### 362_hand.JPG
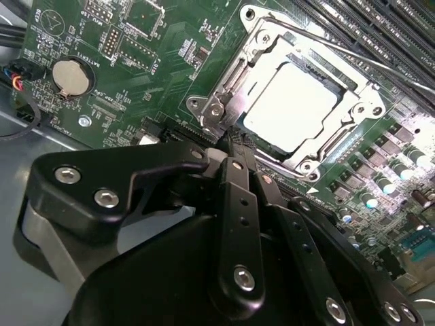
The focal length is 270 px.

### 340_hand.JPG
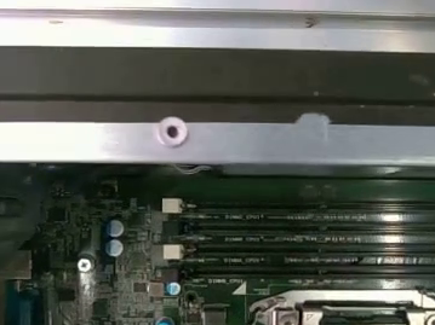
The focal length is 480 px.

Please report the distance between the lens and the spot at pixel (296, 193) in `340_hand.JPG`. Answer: I'd estimate 0.226 m.
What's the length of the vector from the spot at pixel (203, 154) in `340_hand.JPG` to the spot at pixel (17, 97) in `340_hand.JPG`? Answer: Approximately 0.031 m.
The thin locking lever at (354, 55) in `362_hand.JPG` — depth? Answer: The thin locking lever at (354, 55) in `362_hand.JPG` sits about 0.143 m away.
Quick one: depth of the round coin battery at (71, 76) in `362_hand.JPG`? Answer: Approximately 0.147 m.
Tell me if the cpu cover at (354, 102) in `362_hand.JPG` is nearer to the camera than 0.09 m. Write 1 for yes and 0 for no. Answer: 0
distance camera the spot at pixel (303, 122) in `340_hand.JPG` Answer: Roughly 0.079 m from the viewpoint.
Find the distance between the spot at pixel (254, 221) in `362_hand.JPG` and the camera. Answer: The spot at pixel (254, 221) in `362_hand.JPG` sits about 0.085 m away.
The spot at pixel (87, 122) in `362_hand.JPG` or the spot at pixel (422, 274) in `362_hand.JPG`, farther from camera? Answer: The spot at pixel (422, 274) in `362_hand.JPG` is farther.
